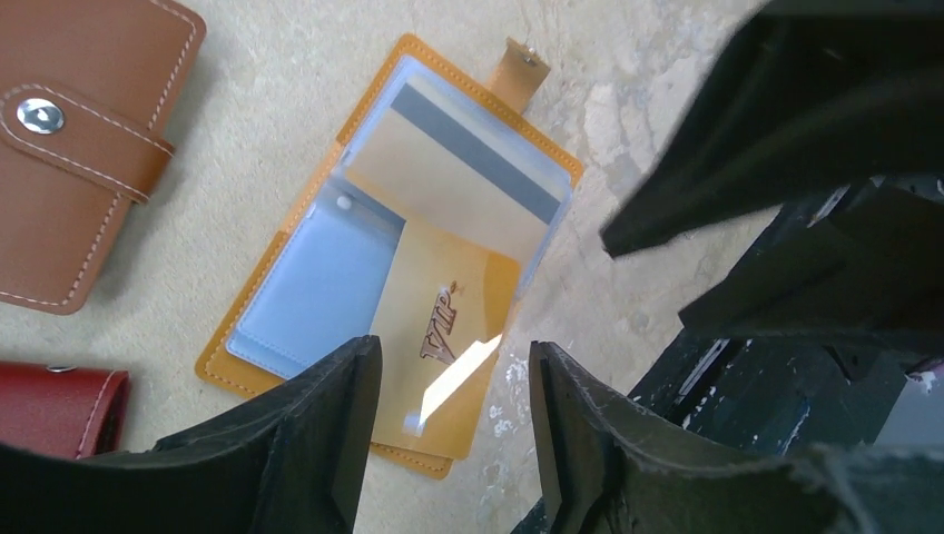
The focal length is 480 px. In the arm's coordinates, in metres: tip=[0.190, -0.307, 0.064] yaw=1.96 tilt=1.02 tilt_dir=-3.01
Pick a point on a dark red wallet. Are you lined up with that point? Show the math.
Dark red wallet: pixel (57, 406)
Where the gripper would land if lowered vertically: (413, 344)
Gap right in the picture ≈ -0.108 m
Gap up in the picture ≈ -0.017 m
Picture right, in the arm's axes = (cos(yaw), sin(yaw)) = (cos(1.96), sin(1.96)) = (-0.379, 0.925)
Picture up, in the arm's axes = (-sin(yaw), cos(yaw)) = (-0.925, -0.379)
Move = gap right × picture right + gap up × picture up = -0.108 × (-0.379, 0.925) + (-0.017) × (-0.925, -0.379) = (0.057, -0.093) m
Target = tip + move = (0.190, -0.307) + (0.057, -0.093) = (0.247, -0.400) m
Distance to move = √(0.057² + (-0.093)²) = 0.109 m
Lined up (within 0.02 m)? 0.109 ≥ 0.02, so no
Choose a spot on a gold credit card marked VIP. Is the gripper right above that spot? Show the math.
Gold credit card marked VIP: pixel (445, 317)
Where the gripper would land if lowered vertically: (413, 344)
Gap right in the picture ≈ 0.012 m
Gap up in the picture ≈ 0.011 m
Picture right, in the arm's axes = (cos(yaw), sin(yaw)) = (cos(1.96), sin(1.96)) = (-0.379, 0.925)
Picture up, in the arm's axes = (-sin(yaw), cos(yaw)) = (-0.925, -0.379)
Move = gap right × picture right + gap up × picture up = 0.012 × (-0.379, 0.925) + 0.011 × (-0.925, -0.379) = (-0.015, 0.007) m
Target = tip + move = (0.190, -0.307) + (-0.015, 0.007) = (0.175, -0.300) m
Distance to move = √((-0.015)² + 0.007²) = 0.017 m
Lined up (within 0.02 m)? 0.017 < 0.02, so yes
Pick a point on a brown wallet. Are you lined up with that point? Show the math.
Brown wallet: pixel (78, 146)
Where the gripper would land if lowered vertically: (413, 344)
Gap right in the picture ≈ -0.108 m
Gap up in the picture ≈ 0.057 m
Picture right, in the arm's axes = (cos(yaw), sin(yaw)) = (cos(1.96), sin(1.96)) = (-0.379, 0.925)
Picture up, in the arm's axes = (-sin(yaw), cos(yaw)) = (-0.925, -0.379)
Move = gap right × picture right + gap up × picture up = -0.108 × (-0.379, 0.925) + 0.057 × (-0.925, -0.379) = (-0.012, -0.122) m
Target = tip + move = (0.190, -0.307) + (-0.012, -0.122) = (0.178, -0.429) m
Distance to move = √((-0.012)² + (-0.122)²) = 0.123 m
Lined up (within 0.02 m)? 0.123 ≥ 0.02, so no
